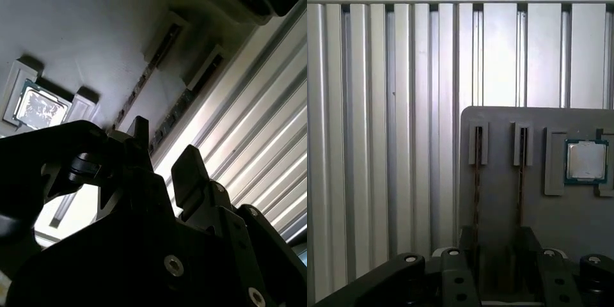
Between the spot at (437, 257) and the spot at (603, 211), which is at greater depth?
spot at (603, 211)
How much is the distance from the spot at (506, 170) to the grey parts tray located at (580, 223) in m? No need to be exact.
0.08
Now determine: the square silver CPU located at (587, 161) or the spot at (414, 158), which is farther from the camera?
spot at (414, 158)
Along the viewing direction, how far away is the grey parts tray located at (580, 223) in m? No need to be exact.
0.22
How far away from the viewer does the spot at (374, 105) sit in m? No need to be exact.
0.24
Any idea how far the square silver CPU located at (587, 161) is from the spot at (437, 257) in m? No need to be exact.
0.15
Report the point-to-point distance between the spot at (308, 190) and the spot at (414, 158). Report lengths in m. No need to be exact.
0.11
